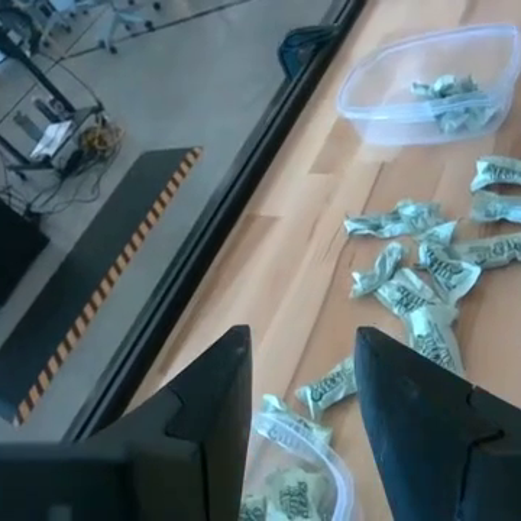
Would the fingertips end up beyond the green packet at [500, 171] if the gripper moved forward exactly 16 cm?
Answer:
no
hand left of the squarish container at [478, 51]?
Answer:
yes
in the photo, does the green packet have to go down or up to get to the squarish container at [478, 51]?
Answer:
up
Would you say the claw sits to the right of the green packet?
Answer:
no
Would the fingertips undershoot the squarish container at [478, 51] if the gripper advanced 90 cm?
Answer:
no
